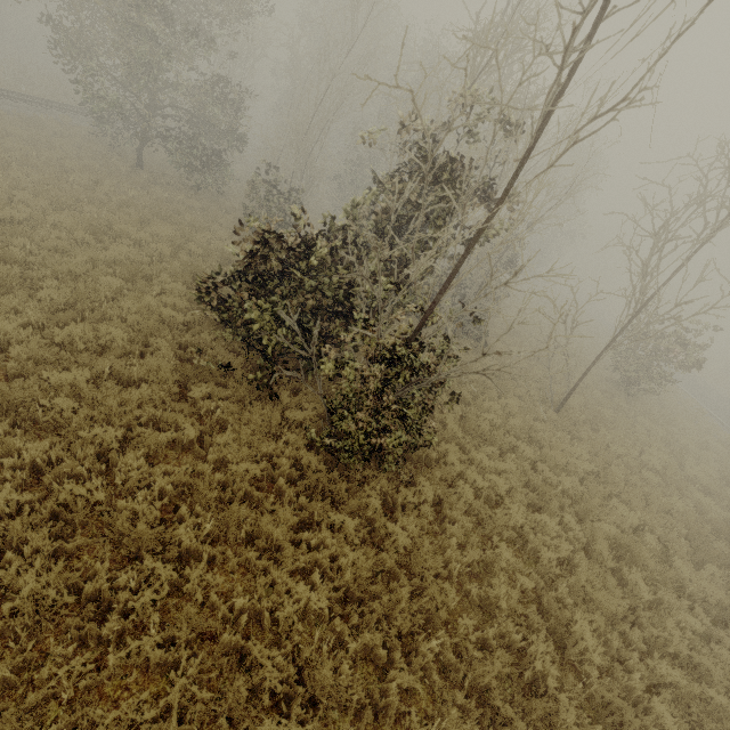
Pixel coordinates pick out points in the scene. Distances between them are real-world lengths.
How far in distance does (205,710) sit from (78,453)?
147 inches

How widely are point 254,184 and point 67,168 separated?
7754mm

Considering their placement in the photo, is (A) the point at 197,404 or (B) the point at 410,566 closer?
(B) the point at 410,566

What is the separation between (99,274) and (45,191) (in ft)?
21.9

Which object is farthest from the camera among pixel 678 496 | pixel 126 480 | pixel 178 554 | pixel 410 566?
pixel 678 496

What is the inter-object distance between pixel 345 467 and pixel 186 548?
2911mm

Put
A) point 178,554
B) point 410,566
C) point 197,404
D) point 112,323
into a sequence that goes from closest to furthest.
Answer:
point 178,554
point 410,566
point 197,404
point 112,323

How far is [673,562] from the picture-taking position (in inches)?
331

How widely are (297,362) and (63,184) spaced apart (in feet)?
40.6

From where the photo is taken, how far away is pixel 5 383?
535 centimetres

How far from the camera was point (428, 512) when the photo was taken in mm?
6938

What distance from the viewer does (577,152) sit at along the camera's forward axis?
33.2 metres

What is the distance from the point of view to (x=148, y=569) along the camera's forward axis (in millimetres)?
4512

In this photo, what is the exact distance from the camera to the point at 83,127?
23.4 m

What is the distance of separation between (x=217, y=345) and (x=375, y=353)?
15.4 feet

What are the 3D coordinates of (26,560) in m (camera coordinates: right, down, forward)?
(-3.76, 2.18, 4.06)

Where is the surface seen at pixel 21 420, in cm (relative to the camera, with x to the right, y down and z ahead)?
(-526, 85, 558)

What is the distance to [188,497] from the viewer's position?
5680 millimetres

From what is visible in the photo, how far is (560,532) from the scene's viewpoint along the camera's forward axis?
7996 millimetres

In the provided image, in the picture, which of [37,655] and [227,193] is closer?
[37,655]

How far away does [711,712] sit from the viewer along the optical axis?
226 inches

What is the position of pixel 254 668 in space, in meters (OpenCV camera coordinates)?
(-1.24, 3.41, 4.10)
